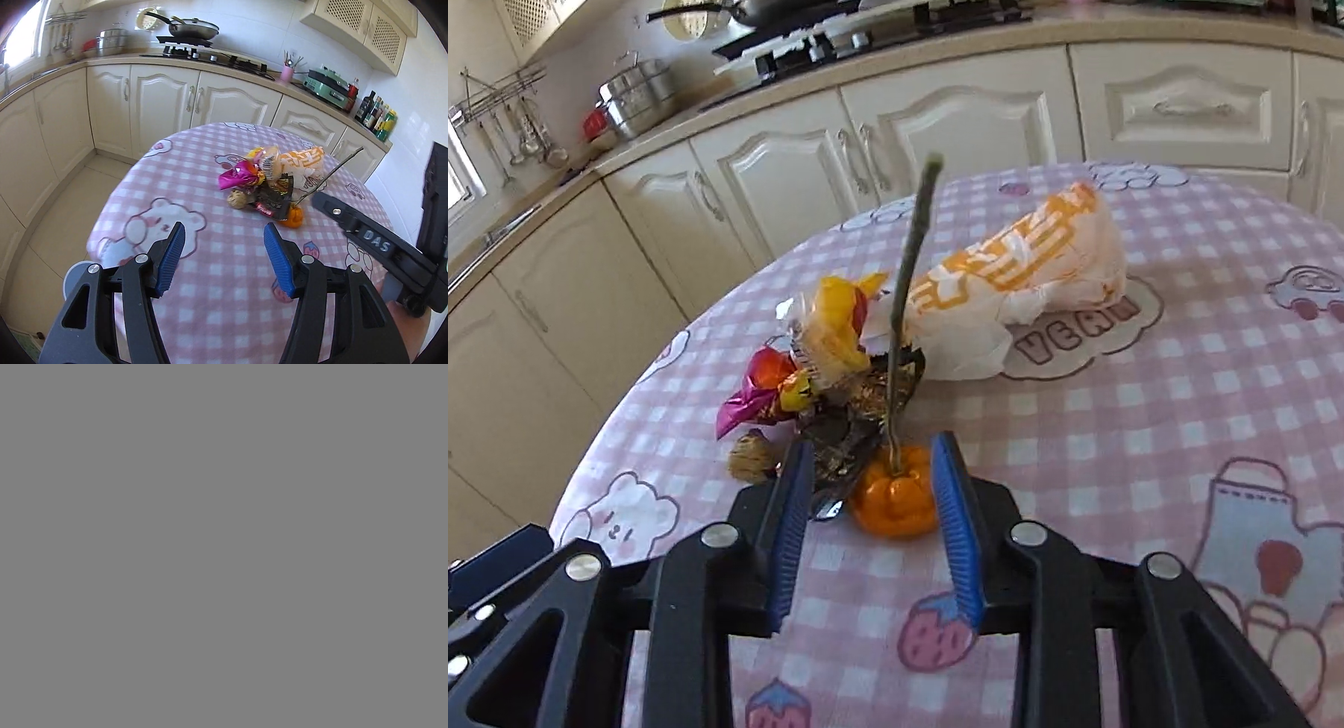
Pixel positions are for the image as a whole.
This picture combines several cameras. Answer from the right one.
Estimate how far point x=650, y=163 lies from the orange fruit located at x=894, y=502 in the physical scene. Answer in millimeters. 1150
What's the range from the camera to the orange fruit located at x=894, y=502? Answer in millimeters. 166
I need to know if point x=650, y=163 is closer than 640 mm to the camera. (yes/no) no
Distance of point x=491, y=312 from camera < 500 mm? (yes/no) no
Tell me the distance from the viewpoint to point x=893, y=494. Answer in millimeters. 166
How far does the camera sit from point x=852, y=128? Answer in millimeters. 776
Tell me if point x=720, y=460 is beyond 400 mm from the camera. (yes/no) no
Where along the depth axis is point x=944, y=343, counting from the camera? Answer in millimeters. 201
